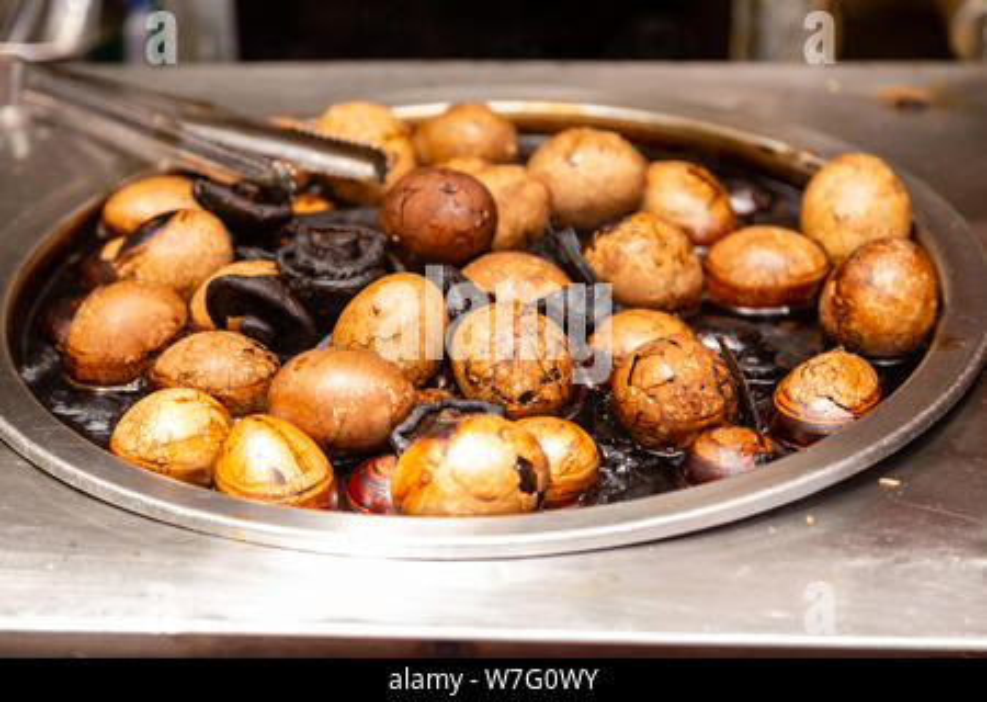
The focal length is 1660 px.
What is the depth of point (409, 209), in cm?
64.7
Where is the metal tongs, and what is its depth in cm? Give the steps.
Position in the image: (194, 130)
Edge pixels: (23, 91), (382, 178)
Span in pixels = √((382 − 23)² + (178 − 91)²) = 369 px
Physical span ≈ 17.0 cm
Distance = focal length × physical span / span in pixels = 1660 × 17.0 / 369 = 76.5 cm
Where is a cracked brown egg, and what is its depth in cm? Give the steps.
Position in the image: (472, 470)
Edge pixels: (391, 479), (547, 461)
Span in pixels = √((547 − 391)² + (479 − 461)²) = 157 px
Physical span ≈ 5.1 cm
Distance = focal length × physical span / span in pixels = 1660 × 5.1 / 157 = 53.9 cm
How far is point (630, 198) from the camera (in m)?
0.699
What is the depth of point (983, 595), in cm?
51.4
